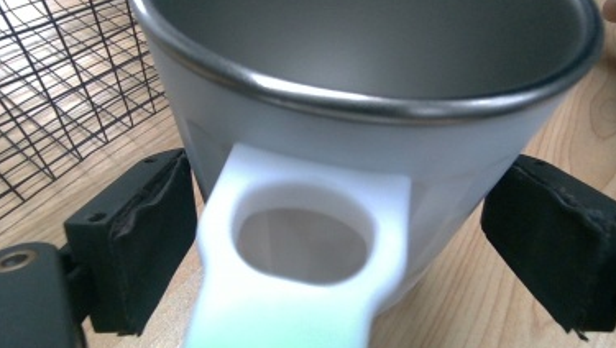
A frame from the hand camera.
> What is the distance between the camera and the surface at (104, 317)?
Approximately 70 mm.
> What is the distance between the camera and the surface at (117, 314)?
Approximately 69 mm.
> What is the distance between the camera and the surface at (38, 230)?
Approximately 143 mm.
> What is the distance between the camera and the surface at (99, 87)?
Approximately 198 mm.
